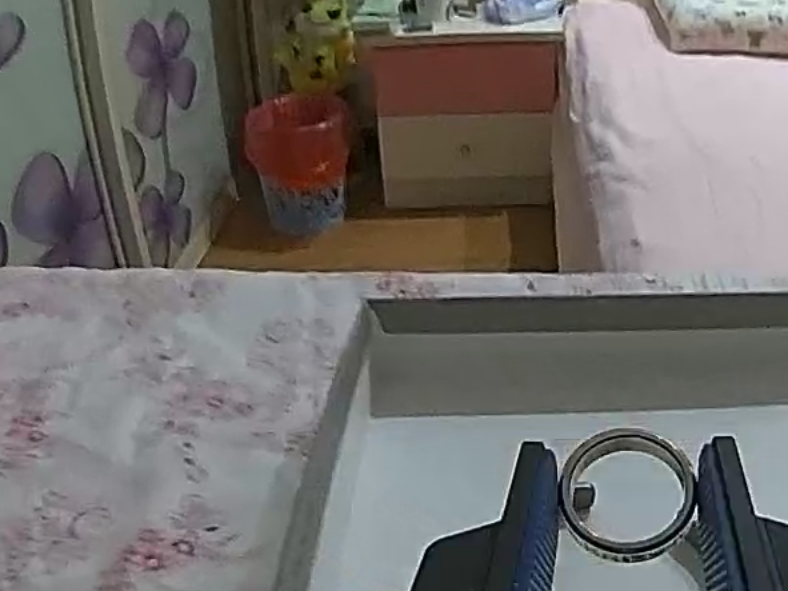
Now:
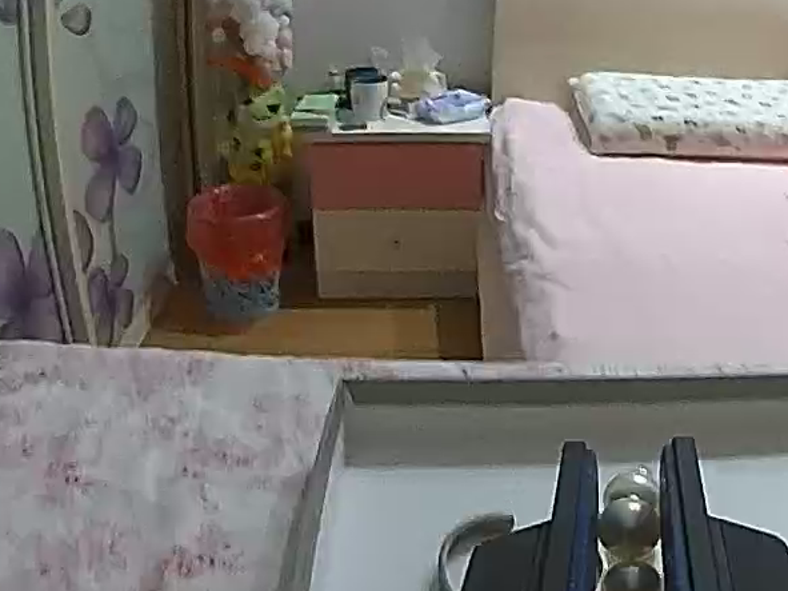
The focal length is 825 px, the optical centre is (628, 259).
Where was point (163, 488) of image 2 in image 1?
[140, 448]
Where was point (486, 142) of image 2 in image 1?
[558, 41]
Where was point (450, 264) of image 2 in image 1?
[522, 169]
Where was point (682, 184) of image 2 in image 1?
[767, 83]
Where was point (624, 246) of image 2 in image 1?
[709, 146]
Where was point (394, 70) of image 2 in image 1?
out of view
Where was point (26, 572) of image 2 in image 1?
out of view
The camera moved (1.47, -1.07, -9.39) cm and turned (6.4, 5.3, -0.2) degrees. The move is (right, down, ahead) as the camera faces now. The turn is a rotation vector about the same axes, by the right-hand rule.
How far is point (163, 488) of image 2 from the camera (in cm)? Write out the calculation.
In image 1: (140, 448)
Lens distortion: too large to triangulate
Depth by eye ≈ 32.0 cm
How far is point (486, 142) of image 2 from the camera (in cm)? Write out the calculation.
In image 1: (558, 41)
Lens distortion: small
With the camera's turn undone = (558, 41) rotated by (-6.4, -5.3, 0.2) degrees = (483, 135)
Parallax in y = 135 − 142 = -7 px, too small to triangulate
Depth by eye ≈ 194.6 cm
